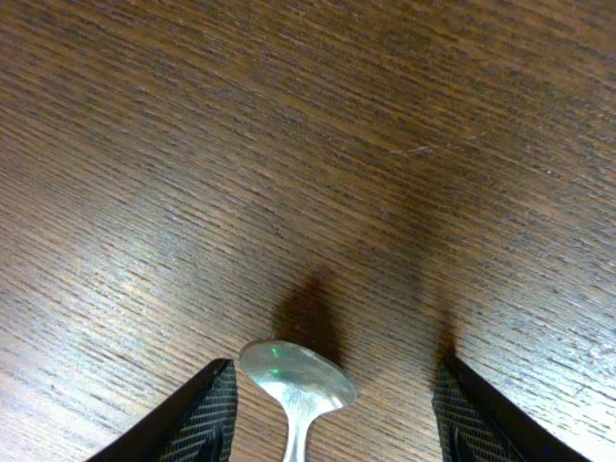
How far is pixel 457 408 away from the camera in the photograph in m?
0.076

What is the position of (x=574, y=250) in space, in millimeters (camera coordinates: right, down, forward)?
(51, 4, 76)

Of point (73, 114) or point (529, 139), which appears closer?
point (529, 139)

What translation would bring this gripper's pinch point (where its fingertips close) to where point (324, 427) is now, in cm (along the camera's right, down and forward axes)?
(-0.2, 1.9, 1.6)

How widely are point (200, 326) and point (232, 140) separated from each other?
5.0 centimetres

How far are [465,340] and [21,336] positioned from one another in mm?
126

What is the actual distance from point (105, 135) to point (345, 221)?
56 mm

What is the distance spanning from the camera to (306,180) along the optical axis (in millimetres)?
86

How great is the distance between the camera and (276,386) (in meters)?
0.097

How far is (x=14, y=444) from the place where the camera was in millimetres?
153

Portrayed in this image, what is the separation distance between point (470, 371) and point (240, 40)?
7.8cm

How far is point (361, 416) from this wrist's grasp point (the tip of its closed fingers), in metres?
0.019

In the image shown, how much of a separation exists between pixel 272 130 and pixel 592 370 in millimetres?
84

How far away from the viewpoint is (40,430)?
145 millimetres

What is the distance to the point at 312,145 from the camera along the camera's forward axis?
0.271 ft

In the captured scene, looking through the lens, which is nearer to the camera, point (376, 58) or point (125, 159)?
point (376, 58)

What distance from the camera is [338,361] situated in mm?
101

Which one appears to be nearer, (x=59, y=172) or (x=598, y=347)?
(x=598, y=347)

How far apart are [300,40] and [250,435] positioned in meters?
0.104

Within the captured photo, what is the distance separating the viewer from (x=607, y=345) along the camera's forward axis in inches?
3.19

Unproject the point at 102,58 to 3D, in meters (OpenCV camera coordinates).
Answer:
(-0.042, -0.035, 0.088)

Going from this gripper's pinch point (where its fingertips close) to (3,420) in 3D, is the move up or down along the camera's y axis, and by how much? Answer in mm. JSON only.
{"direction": "down", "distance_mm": 30}

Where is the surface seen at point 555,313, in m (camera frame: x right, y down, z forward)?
(0.051, 0.017, 0.082)

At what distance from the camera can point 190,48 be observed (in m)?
0.082

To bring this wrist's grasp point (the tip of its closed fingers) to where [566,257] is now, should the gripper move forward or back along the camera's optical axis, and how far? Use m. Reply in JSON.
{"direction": "back", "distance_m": 0.018}
